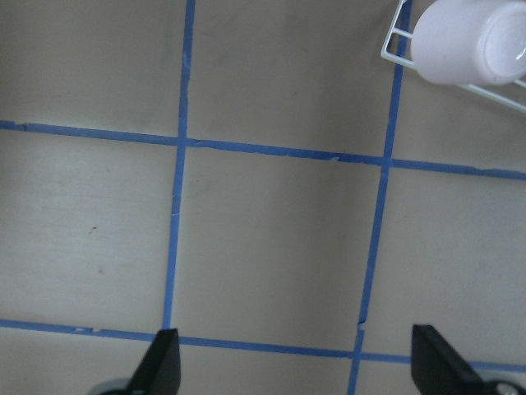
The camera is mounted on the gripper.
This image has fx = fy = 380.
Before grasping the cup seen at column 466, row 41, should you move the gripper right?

Yes.

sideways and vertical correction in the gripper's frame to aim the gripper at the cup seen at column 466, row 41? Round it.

It's 0.14 metres right and 0.16 metres up in the gripper's frame.

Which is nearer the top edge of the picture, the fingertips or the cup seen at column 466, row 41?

The cup seen at column 466, row 41 is closer to the top edge than the fingertips.

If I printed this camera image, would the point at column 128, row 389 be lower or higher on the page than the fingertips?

In the camera image, the point at column 128, row 389 appears lower than the fingertips.

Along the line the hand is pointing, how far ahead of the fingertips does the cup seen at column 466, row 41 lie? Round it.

It's 0.14 metres.

